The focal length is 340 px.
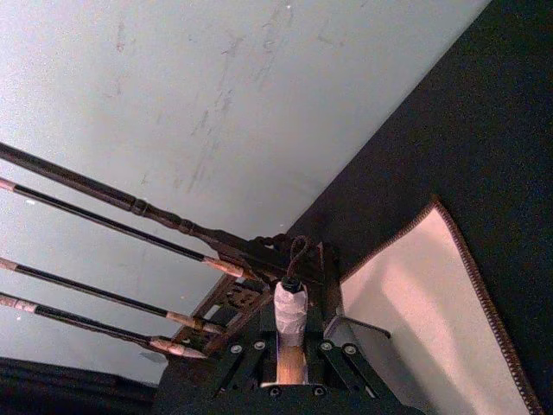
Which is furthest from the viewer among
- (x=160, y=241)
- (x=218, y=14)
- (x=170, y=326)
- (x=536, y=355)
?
(x=170, y=326)

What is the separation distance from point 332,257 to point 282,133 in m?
0.16

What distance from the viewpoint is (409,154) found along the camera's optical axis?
1.056 ft

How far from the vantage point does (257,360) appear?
5.03 inches

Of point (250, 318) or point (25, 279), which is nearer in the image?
point (250, 318)

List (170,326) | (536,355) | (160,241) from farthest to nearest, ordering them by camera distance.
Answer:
(170,326)
(160,241)
(536,355)

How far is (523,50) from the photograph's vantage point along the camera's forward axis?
0.25 m

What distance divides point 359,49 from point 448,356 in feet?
0.93

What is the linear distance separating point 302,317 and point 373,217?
0.21 m

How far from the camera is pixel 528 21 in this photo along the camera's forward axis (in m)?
0.25

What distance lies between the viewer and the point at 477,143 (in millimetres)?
254

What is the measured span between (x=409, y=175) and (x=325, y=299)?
13.8 cm

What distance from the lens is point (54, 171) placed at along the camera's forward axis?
253 mm

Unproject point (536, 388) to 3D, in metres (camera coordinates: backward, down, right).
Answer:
(-0.164, 0.088, 0.127)

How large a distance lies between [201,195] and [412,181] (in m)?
0.29

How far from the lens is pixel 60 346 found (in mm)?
862

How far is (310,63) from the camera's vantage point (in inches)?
13.76

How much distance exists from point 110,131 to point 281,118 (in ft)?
0.69

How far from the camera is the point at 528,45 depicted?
24.4 centimetres

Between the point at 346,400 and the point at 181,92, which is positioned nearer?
the point at 346,400

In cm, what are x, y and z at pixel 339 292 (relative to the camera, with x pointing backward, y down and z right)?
(-33.1, 8.3, 6.3)

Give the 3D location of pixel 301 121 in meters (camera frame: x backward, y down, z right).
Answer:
(-0.396, -0.101, 0.032)
